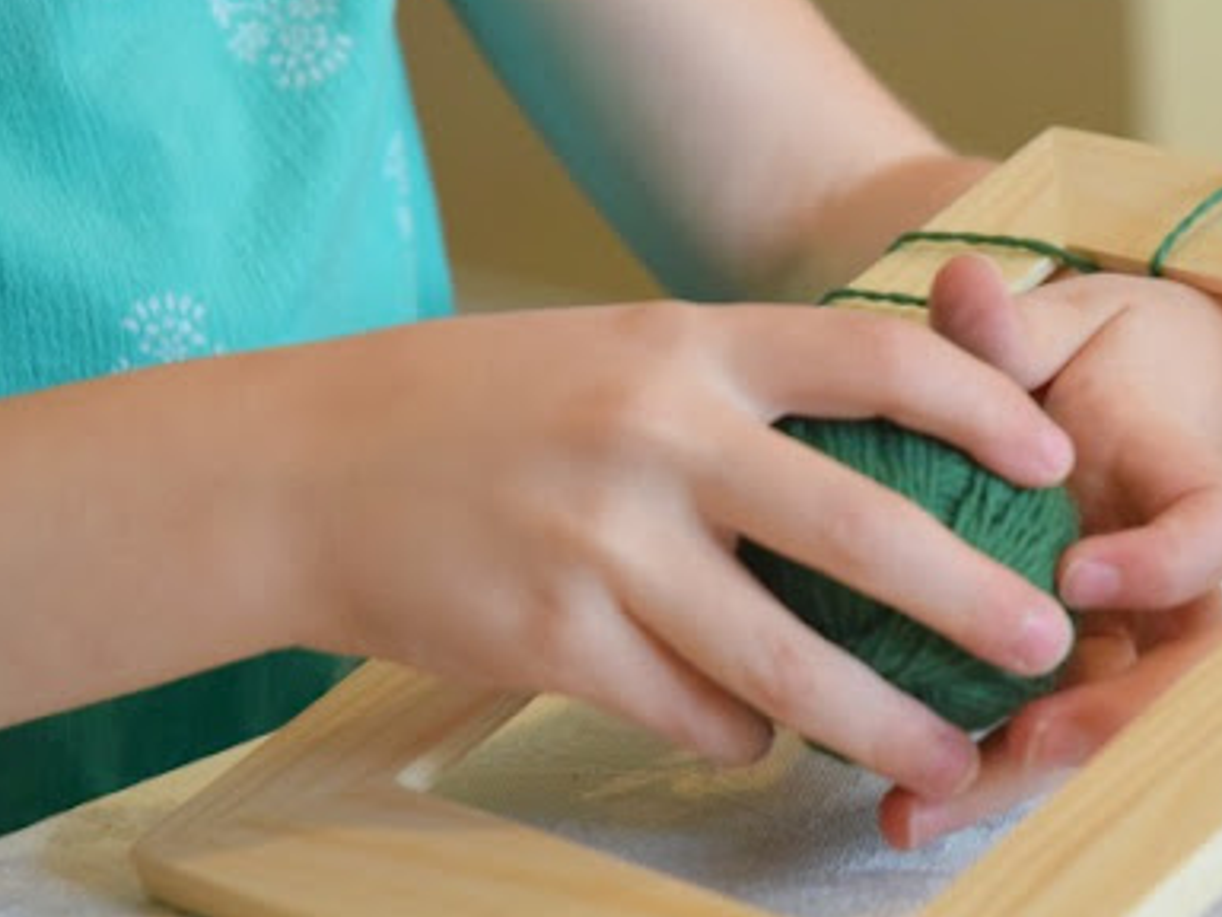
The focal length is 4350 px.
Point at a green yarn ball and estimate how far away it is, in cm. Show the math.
Pixel: (969, 520)
Edge pixels: (867, 421), (991, 724)
Size in pixels = √((991 − 867)² + (724 − 421)²) = 327 px
Real size ≈ 5.3 cm
Distance from the camera = focal length × real size / size in pixels = 4350 × 5.3 / 327 = 70.5 cm
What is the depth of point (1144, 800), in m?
0.664
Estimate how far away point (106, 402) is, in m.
0.737
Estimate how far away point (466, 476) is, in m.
0.708
